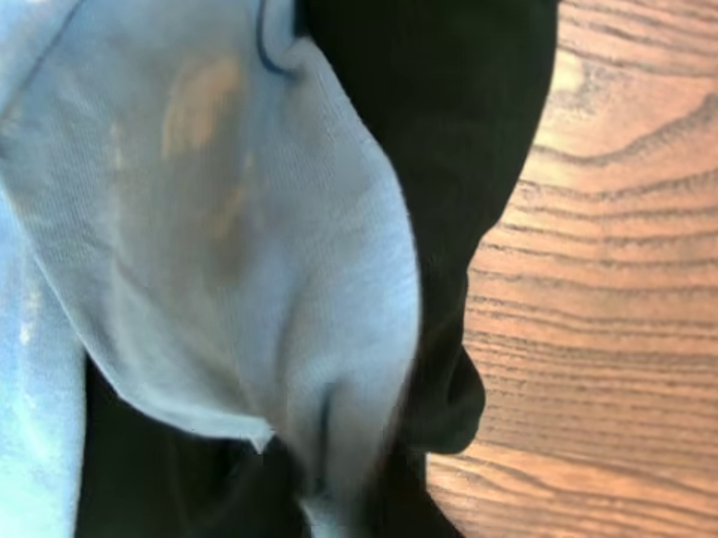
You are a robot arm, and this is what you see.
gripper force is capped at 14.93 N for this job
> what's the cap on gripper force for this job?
the gripper force is capped at 14.93 N.
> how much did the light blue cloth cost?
i can't tell what it cost from a photo.
> At what distance from the camera does the spot near [216, 224] appear (cm)? Digits only.
13.4
> Report the depth value at point [262, 495]. Answer in cm. Digits only.
6.4
> Tell me how far it is between the spot near [216, 224] and point [361, 386]. Answer in cm. Digits only.
6.5
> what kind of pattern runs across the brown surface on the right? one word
woodgrain
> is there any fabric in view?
yes, there's fabric in view.
